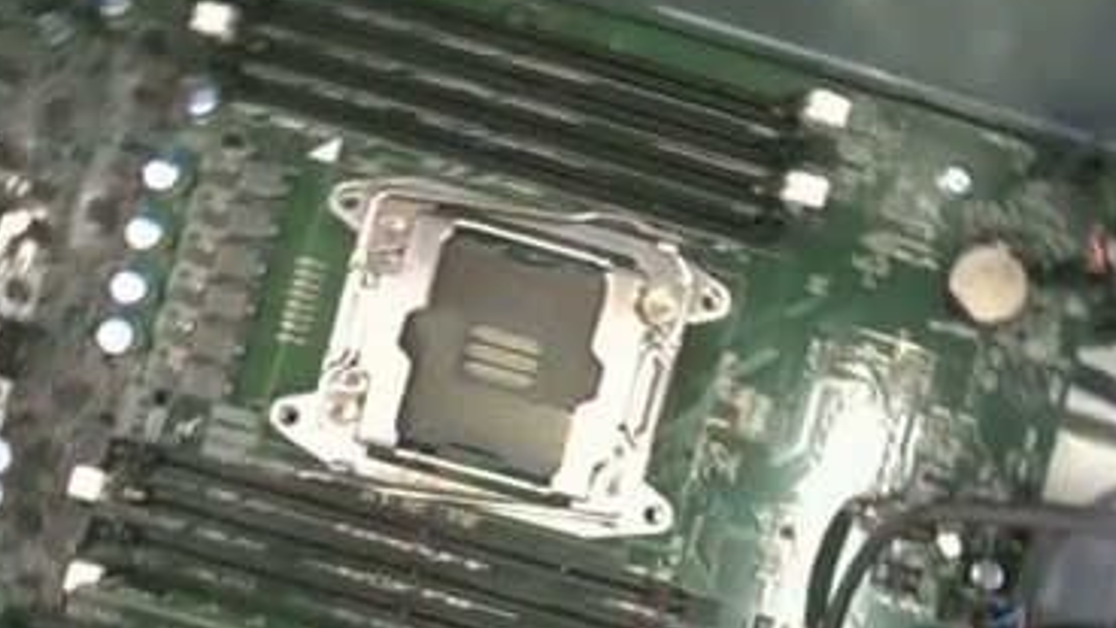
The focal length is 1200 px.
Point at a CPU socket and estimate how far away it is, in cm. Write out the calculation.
Pixel: (495, 380)
Opposite edges: (338, 315), (665, 394)
Apparent span = sqrt((665 - 338)^2 + (394 - 315)^2) = 336 px
Physical span ≈ 8.4 cm
Depth = focal length * physical span / apparent span = 1200 * 8.4 / 336 = 30.0 cm
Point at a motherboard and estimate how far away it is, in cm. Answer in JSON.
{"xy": [401, 350], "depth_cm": 29.8}
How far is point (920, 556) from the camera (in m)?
0.304
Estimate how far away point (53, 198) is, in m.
0.298
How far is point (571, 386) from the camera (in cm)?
30.0
